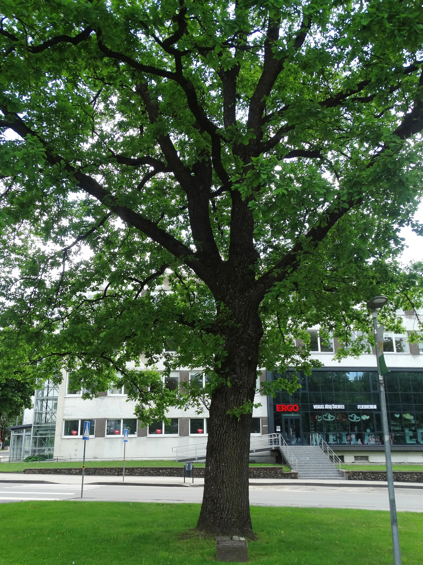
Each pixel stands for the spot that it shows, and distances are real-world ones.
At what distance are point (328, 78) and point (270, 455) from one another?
1021 inches

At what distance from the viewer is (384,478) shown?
23.5 m

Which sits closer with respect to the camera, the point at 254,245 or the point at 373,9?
the point at 373,9

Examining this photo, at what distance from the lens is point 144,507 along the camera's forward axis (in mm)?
12977

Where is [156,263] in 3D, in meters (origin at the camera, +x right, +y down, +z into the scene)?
(-1.34, -0.46, 11.41)

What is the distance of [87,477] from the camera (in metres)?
24.9

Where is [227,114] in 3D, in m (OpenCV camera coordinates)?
(0.35, -3.62, 10.08)

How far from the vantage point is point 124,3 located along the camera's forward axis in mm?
7895

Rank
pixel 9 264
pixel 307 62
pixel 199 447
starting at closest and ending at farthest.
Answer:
1. pixel 307 62
2. pixel 9 264
3. pixel 199 447

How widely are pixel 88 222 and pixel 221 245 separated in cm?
358

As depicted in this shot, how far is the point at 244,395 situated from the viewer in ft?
27.7

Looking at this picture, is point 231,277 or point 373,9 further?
point 231,277

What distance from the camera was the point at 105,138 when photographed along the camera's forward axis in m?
10.6

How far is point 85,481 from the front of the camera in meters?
22.7

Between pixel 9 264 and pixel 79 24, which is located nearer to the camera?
pixel 79 24

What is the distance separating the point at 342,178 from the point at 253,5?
2.92 metres

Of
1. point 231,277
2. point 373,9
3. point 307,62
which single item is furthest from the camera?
point 231,277

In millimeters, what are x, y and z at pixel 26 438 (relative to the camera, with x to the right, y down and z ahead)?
(-14449, 12123, 36438)

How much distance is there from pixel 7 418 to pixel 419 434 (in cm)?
5038

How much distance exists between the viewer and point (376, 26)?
5.87m

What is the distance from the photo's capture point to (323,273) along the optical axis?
7914 mm

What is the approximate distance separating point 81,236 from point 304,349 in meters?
6.42

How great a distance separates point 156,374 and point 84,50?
882cm
